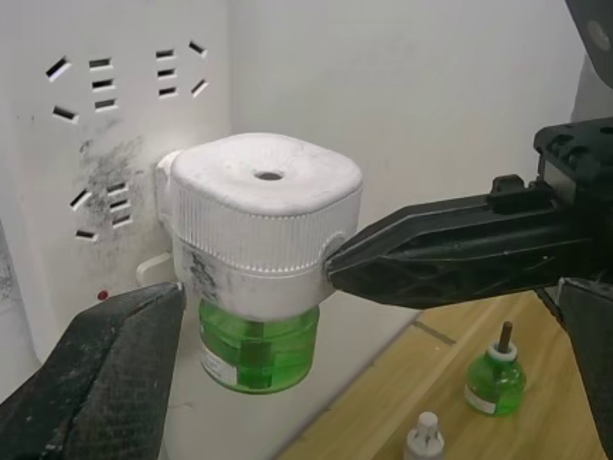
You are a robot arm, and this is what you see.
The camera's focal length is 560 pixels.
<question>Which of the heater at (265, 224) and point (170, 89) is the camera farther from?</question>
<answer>point (170, 89)</answer>
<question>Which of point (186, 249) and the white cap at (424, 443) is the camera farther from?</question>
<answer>the white cap at (424, 443)</answer>
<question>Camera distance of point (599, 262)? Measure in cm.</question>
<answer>about 15.0cm</answer>
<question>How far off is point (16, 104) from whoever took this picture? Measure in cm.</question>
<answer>about 16.4cm</answer>
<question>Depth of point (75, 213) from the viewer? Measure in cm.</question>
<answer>about 19.0cm</answer>
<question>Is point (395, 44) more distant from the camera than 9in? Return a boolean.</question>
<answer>true</answer>
